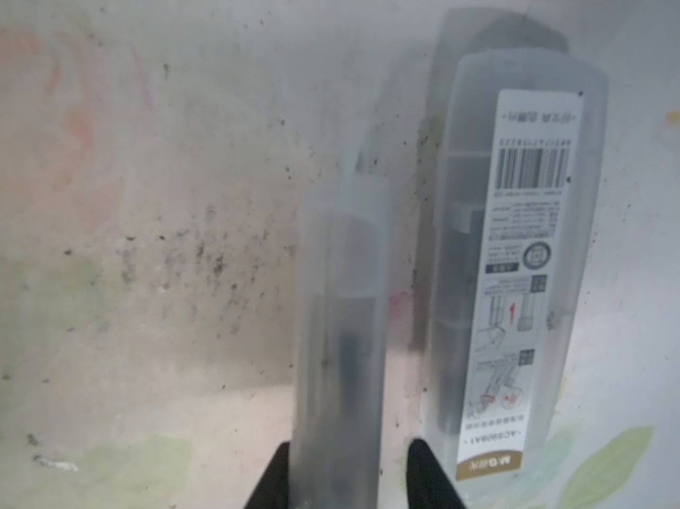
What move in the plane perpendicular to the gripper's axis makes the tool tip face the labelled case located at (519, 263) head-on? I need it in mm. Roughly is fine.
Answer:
right 48, then up 41
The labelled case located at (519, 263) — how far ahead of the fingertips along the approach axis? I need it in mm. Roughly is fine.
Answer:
25
